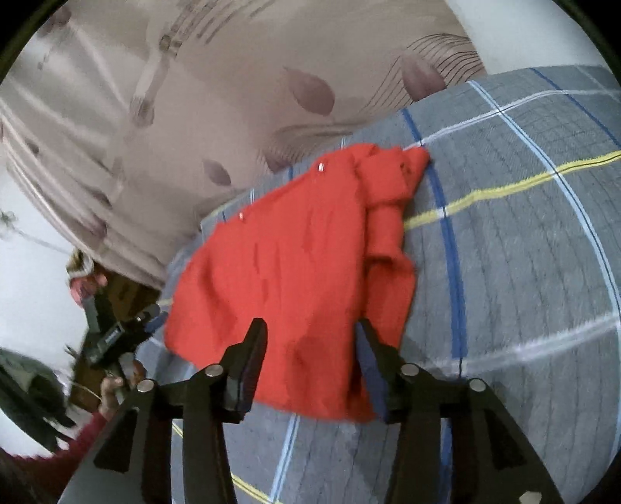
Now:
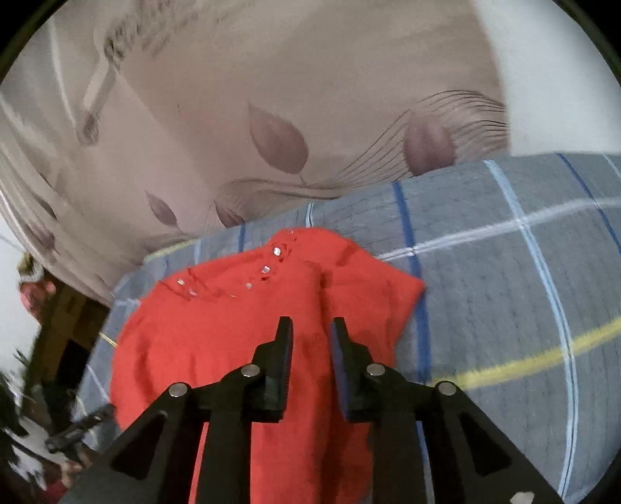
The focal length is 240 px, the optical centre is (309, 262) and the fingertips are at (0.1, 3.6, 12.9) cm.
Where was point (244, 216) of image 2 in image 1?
[290, 159]
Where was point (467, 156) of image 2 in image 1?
[453, 82]
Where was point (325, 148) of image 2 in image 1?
[346, 92]
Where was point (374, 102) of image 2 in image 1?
[373, 54]
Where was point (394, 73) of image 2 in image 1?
[382, 33]
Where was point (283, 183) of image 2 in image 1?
[319, 125]
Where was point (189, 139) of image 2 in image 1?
[240, 103]
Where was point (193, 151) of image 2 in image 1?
[243, 112]
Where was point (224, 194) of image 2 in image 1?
[272, 144]
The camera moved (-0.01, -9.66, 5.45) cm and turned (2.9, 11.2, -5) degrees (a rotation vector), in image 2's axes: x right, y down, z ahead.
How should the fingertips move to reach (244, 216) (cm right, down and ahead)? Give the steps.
In image 1: (290, 159)
Lens distortion: too large to triangulate
Depth by eye ~ 32.9 cm
Right of the camera ~ -9.4 cm
Down from the camera ~ -6.7 cm
Offset = (right, down, depth) - fingertips = (-9.4, -6.7, 32.9) - (0.1, 3.6, 12.9) = (-9.5, -10.3, 20.0) cm
Between the fingers? no
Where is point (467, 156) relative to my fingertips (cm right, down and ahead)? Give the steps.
In image 1: (453, 82)
Lens distortion: too large to triangulate
Depth by eye ~ 19.3 cm
Right of the camera ~ 16.5 cm
Down from the camera ~ -11.2 cm
Offset = (right, down, depth) - fingertips = (16.5, -11.2, 19.3) - (0.1, 3.6, 12.9) = (16.4, -14.8, 6.4) cm
Between the fingers? no
